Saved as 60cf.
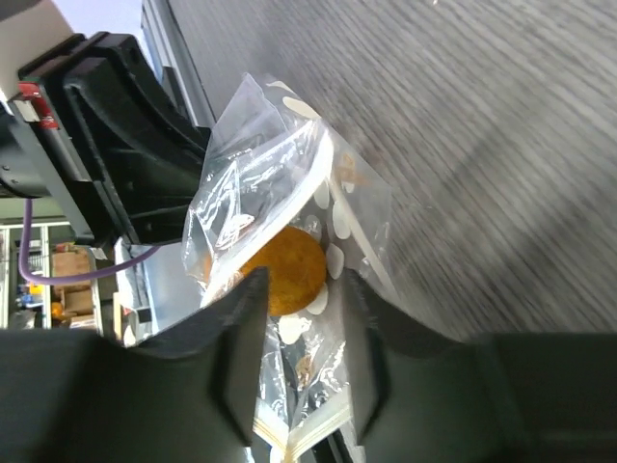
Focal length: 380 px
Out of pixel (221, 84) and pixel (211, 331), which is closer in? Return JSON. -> {"value": "pixel (211, 331)"}
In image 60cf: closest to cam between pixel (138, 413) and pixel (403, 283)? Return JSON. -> {"value": "pixel (138, 413)"}
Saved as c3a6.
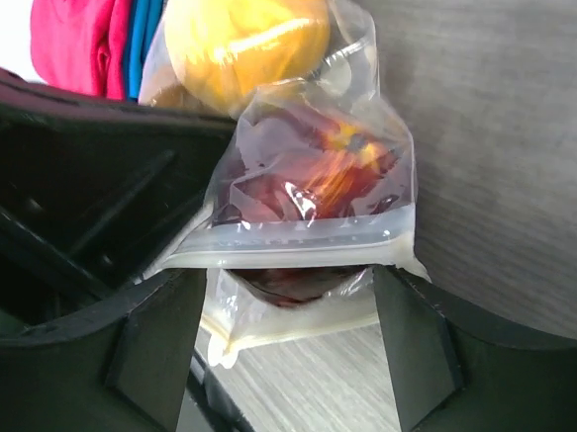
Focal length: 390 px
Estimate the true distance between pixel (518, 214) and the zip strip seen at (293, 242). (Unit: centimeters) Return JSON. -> {"value_cm": 6.8}
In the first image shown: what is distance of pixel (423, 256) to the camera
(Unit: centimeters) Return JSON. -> {"value_cm": 13.9}
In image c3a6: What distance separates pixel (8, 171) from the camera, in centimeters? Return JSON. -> {"value_cm": 10.6}
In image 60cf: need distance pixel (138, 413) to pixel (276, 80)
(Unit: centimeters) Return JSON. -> {"value_cm": 21.0}
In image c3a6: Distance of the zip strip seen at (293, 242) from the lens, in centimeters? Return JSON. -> {"value_cm": 10.7}
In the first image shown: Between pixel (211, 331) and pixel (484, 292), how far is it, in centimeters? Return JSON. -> {"value_cm": 8.4}
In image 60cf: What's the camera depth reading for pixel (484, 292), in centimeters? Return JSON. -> {"value_cm": 11.8}
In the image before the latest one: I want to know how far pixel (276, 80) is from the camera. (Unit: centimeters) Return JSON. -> {"value_cm": 22.4}
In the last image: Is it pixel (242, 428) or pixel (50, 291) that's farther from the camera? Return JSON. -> {"value": "pixel (242, 428)"}
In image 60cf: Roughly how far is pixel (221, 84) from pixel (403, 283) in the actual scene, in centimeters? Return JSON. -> {"value_cm": 24.2}
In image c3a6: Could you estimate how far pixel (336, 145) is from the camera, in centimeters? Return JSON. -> {"value_cm": 11.7}
